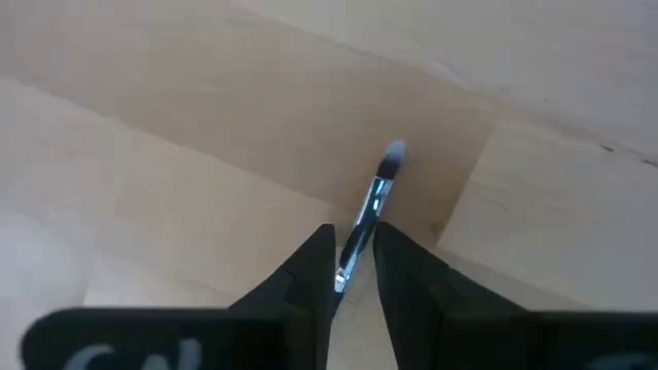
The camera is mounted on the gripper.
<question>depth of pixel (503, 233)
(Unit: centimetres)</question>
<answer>About 9.2 cm.</answer>
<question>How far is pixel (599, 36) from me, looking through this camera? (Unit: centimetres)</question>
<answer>About 7.7 cm.</answer>
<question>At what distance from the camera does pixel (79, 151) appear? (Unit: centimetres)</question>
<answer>About 10.7 cm.</answer>
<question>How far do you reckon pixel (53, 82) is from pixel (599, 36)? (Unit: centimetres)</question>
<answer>About 14.9 cm.</answer>
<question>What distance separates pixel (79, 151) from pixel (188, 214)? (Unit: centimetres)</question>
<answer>About 4.1 cm.</answer>
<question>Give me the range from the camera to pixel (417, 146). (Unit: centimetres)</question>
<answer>About 9.0 cm.</answer>
